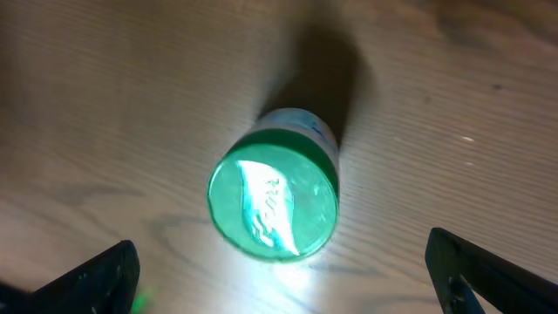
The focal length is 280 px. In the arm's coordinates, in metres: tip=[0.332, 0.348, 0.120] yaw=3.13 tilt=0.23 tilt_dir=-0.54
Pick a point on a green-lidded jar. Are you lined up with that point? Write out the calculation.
Green-lidded jar: pixel (272, 208)
Where the gripper would land: (293, 204)
Error right in the image: about -0.010 m
Error up in the image: about -0.002 m
Image right, in the arm's axes = (cos(yaw), sin(yaw)) = (cos(3.13), sin(3.13)) = (-1.000, 0.012)
Image up, in the arm's axes = (-sin(yaw), cos(yaw)) = (-0.012, -1.000)
Move = error right * image right + error up * image up = -0.010 * (-1.000, 0.012) + (-0.002) * (-0.012, -1.000) = (0.010, 0.002) m
Goal = tip + move = (0.332, 0.348) + (0.010, 0.002) = (0.342, 0.350) m
Length of the move = sqrt(0.010^2 + 0.002^2) = 0.010 m
Lined up (within 0.02 m)? 0.010 < 0.02, so yes
